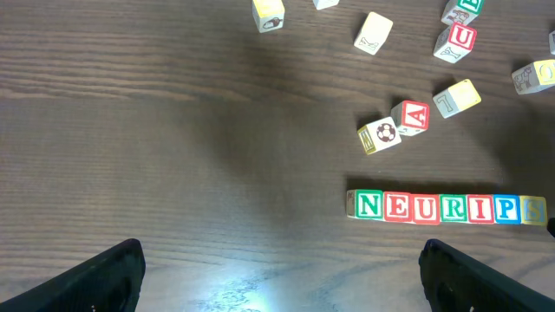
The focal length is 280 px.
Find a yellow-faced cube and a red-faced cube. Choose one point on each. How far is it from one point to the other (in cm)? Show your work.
Yellow-faced cube: pixel (532, 203), depth ≈ 29.8 cm
Red-faced cube: pixel (411, 112), depth ≈ 30.5 cm
Difference across the image ≈ 16.1 cm
Depth difference = 30.5 - 29.8 = 0.7 cm
Straight-line distance = sqrt(difference across the image^2 + depth difference^2) = sqrt(16.1^2 + 0.7^2) = 16.1 cm
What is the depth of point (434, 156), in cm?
33.1
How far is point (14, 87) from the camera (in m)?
0.309
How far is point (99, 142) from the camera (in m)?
0.306
